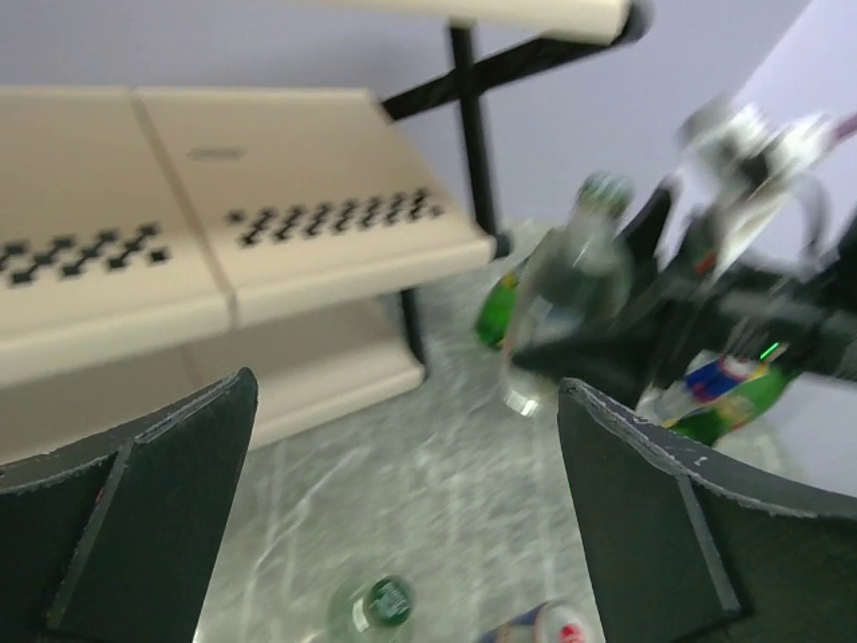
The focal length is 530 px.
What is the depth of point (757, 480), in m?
0.078
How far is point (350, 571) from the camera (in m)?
0.474
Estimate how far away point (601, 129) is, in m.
0.836
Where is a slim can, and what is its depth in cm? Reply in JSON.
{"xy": [552, 622], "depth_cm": 37.0}
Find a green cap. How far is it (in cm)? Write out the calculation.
Location: (388, 599)
Endpoints: (372, 619), (407, 584)
Size in pixels = √((407 − 372)² + (619 − 584)²) = 49 px
True size ≈ 2.8 cm
Depth = focal length × true size / size in pixels = 530 × 2.8 / 49 = 30.3 cm
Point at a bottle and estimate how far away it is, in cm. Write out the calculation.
Location: (579, 273)
Endpoints: (527, 263), (606, 321)
Size in pixels = √((606 − 527)² + (321 − 263)²) = 98 px
True size ≈ 5.8 cm
Depth = focal length × true size / size in pixels = 530 × 5.8 / 98 = 31.4 cm
